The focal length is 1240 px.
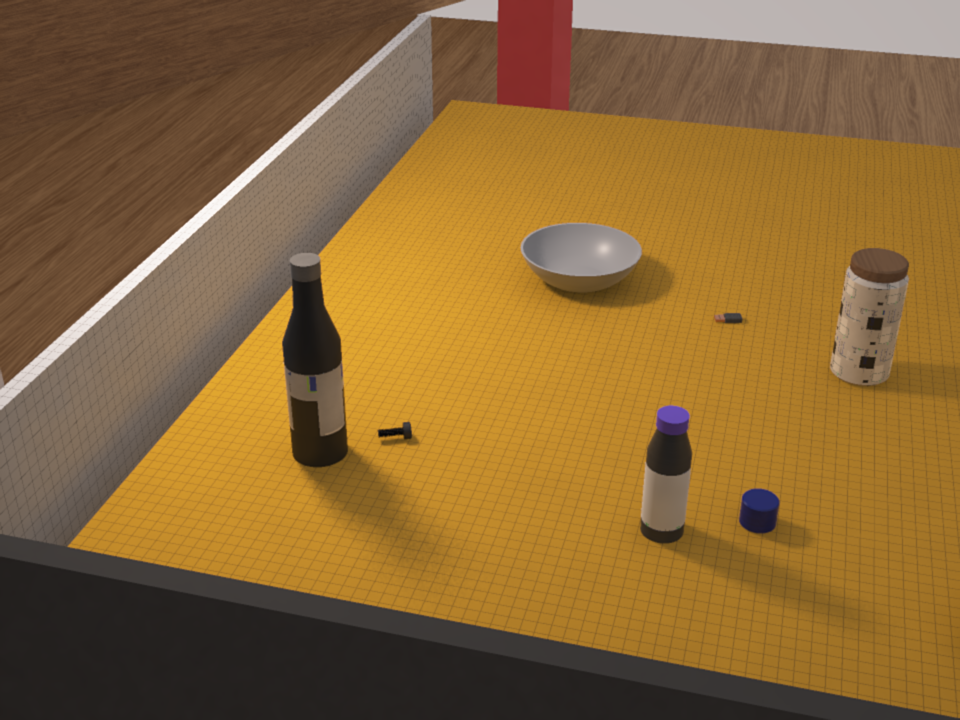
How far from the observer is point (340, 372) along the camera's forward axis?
4.208ft

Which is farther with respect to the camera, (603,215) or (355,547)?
(603,215)

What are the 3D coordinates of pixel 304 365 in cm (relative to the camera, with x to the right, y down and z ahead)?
(-17.7, 0.6, 125.4)

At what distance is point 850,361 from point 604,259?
0.401 metres

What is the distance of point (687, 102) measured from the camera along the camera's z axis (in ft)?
15.793

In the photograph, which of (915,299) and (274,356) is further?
(915,299)

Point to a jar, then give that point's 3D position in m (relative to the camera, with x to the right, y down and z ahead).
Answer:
(869, 316), at (0.440, -0.049, 1.404)

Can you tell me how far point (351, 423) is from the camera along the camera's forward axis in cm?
139.0

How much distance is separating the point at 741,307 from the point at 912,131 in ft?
10.739

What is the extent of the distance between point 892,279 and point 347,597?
69.9cm

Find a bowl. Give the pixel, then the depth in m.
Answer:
(580, 255), 1.727 m

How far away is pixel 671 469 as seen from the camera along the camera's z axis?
1.166 meters

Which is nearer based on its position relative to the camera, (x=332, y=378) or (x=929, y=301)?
(x=332, y=378)

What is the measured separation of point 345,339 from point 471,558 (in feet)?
1.464

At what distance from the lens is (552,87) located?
135.87 inches

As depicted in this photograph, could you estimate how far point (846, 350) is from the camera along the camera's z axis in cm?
144.1

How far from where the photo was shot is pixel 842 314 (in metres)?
1.434

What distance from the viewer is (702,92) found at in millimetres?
4913

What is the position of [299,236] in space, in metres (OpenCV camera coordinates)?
(-0.259, -0.177, 1.782)
